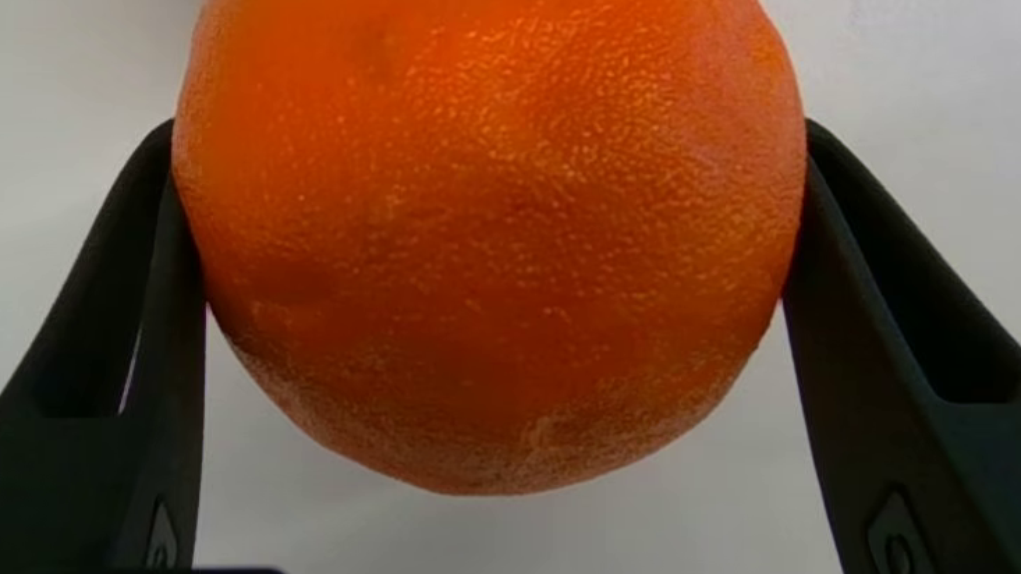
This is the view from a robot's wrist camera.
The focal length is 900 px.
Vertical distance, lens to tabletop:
193 mm.
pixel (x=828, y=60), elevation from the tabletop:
0 mm.
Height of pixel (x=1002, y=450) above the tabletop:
118 mm.
